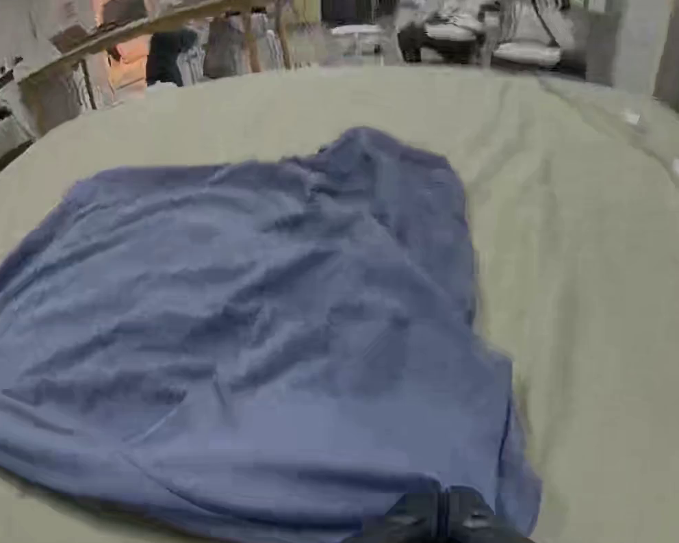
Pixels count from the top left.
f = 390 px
Q: Say how far the spot at pixel 607,452 is from the spot at pixel 473,383. In centimeters, please.
A: Straight line: 9.6 cm.
Q: Less than 100 cm between the lens and the spot at pixel 654,4?
A: no
Q: The spot at pixel 399,210 closer than the spot at pixel 160,192?
A: yes
Q: Which is the more distant of the spot at pixel 607,452 and the spot at pixel 171,385?
A: It's the spot at pixel 171,385.
